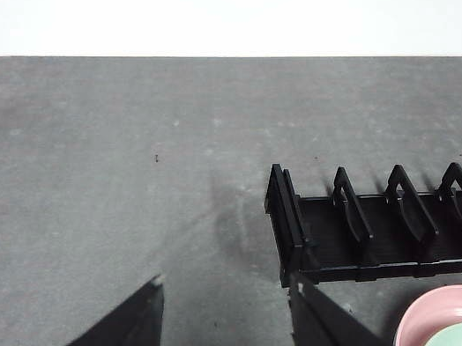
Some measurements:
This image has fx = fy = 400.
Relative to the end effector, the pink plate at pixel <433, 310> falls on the right.
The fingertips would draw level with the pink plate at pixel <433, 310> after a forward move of 24.0 centimeters.
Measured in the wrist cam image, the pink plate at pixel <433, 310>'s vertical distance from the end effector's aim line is 18.9 centimeters down.
